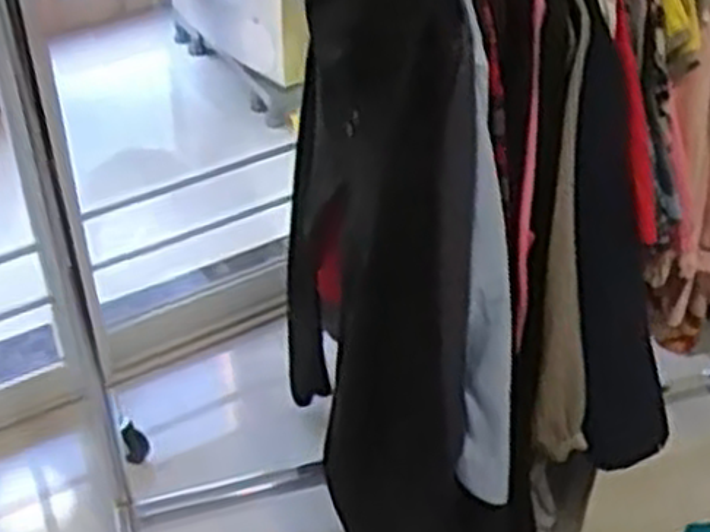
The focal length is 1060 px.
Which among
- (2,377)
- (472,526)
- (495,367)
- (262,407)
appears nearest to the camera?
(495,367)

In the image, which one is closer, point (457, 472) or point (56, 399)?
point (457, 472)

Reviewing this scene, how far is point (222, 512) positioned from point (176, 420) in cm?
49.0

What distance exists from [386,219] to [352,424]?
1.086 ft

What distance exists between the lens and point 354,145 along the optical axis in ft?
4.246

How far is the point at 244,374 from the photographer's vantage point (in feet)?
7.217

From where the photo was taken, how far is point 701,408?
1924 millimetres

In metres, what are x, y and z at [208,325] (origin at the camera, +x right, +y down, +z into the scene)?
(-0.296, 0.120, 2.140)

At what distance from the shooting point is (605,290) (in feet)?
4.340

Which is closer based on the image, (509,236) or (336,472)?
(509,236)

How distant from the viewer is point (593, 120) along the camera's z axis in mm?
1205

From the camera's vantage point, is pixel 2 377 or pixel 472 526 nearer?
pixel 472 526

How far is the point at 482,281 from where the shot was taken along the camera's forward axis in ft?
3.892

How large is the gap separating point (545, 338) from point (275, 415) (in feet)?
3.122

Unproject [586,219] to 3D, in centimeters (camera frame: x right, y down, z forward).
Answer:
(27.4, -5.5, 127.5)

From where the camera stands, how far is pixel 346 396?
4.825 ft

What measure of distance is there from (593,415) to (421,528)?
0.283m

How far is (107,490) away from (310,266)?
32.36 inches

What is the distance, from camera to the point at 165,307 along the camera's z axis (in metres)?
2.178

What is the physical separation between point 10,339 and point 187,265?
1.310 ft

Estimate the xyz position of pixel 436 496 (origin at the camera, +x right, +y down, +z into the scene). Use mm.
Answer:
(108, 309, 1438)

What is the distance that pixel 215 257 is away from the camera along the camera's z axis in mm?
2318

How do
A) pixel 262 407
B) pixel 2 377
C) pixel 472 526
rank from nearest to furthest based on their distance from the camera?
pixel 472 526, pixel 2 377, pixel 262 407
